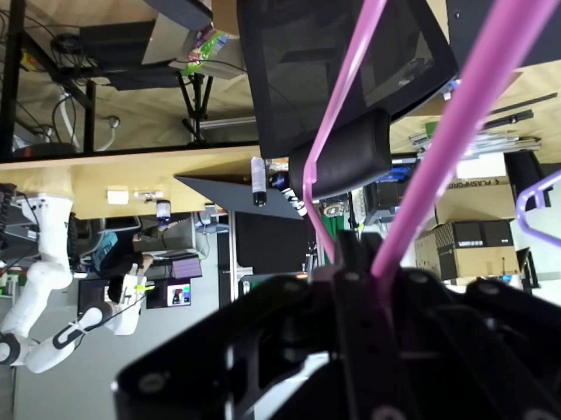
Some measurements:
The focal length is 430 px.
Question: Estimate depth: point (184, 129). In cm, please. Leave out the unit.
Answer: 317.4

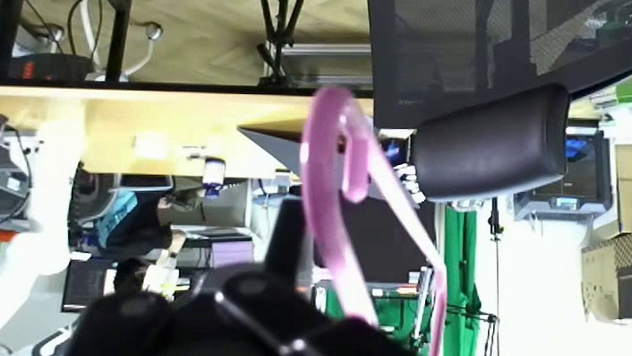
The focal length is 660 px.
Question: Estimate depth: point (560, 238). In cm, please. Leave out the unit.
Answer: 422.9

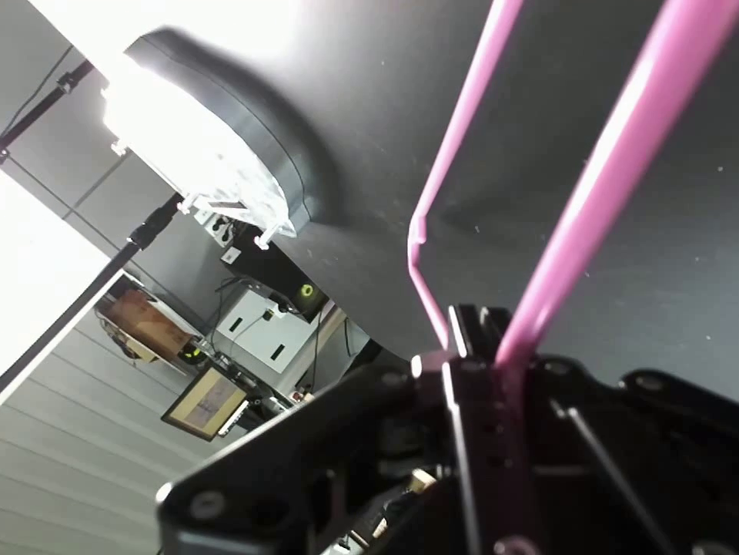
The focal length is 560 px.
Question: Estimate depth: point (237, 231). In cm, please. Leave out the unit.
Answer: 306.8

